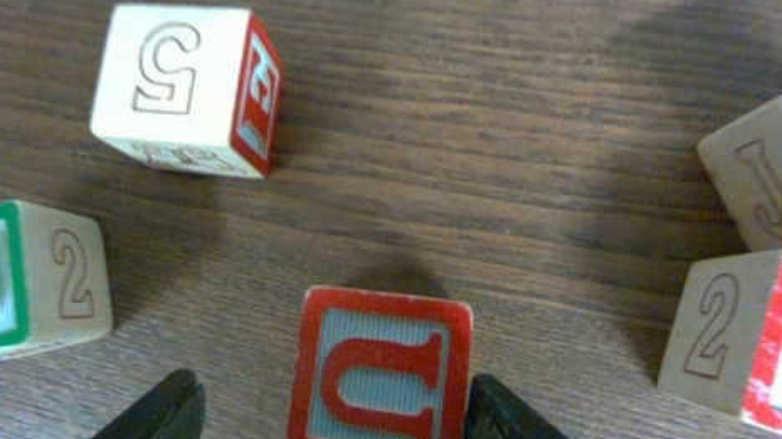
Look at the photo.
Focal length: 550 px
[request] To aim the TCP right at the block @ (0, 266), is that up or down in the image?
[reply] Go up to aim at the block @ (0, 266).
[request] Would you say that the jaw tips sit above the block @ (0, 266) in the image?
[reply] No.
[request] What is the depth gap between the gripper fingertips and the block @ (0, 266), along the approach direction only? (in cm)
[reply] I'd say 2.2 cm.
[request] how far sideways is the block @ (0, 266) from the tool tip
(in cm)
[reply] Close to 6.7 cm left.
